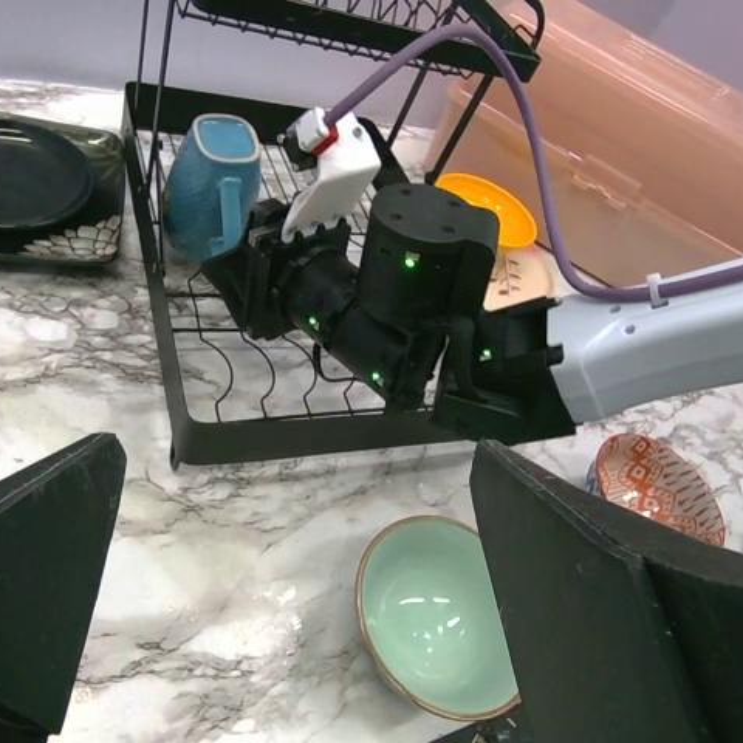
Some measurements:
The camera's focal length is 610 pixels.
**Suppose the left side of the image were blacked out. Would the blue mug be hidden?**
yes

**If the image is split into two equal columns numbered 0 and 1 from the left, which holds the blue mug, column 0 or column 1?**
column 0

